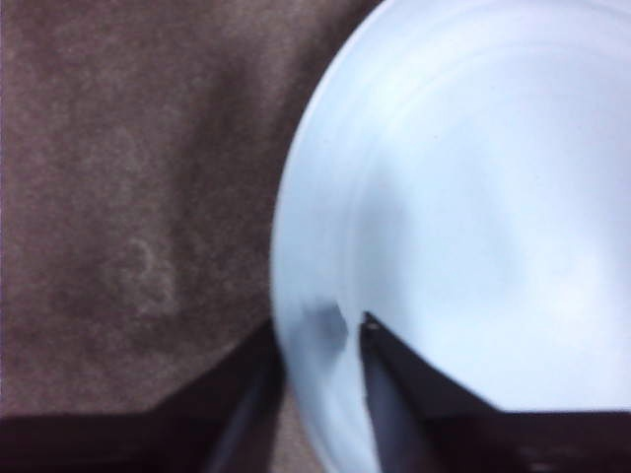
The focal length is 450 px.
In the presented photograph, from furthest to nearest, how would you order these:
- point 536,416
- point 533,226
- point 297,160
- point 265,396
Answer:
point 533,226, point 297,160, point 265,396, point 536,416

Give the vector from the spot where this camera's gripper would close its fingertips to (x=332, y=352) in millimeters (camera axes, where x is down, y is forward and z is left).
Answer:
(8, 1, -3)

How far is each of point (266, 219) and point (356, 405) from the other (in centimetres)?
6.4

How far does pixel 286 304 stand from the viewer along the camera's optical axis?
0.420ft

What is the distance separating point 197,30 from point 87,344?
101 millimetres

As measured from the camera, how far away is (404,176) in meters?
0.141

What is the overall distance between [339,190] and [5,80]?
4.03 inches

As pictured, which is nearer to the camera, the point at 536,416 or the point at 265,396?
the point at 536,416

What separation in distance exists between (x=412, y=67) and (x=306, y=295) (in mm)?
77

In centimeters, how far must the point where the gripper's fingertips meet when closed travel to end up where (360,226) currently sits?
3.3

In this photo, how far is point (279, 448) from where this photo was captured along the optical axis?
0.140 metres

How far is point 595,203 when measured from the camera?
0.153m

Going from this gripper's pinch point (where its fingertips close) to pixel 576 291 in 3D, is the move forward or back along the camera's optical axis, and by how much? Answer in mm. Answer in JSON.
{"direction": "forward", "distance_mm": 19}

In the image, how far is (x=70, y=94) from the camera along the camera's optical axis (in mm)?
133

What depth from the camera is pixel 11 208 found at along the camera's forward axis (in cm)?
12.9

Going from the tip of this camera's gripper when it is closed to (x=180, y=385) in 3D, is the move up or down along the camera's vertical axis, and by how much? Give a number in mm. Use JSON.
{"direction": "down", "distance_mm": 18}

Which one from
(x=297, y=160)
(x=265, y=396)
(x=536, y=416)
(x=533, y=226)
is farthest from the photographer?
(x=533, y=226)

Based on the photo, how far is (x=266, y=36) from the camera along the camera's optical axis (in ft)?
0.471

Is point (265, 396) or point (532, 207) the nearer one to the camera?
point (265, 396)

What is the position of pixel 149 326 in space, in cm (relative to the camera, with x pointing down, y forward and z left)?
(2.7, 13.5, 5.2)

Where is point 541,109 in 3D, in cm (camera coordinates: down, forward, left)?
(-4.2, 15.0, -7.3)

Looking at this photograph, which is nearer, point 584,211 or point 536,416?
point 536,416

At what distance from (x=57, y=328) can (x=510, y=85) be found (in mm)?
158

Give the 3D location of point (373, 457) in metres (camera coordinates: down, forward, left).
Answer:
(0.067, 0.136, -0.015)

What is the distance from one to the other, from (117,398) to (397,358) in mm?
86

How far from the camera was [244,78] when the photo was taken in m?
0.142

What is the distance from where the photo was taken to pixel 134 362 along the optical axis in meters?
0.134
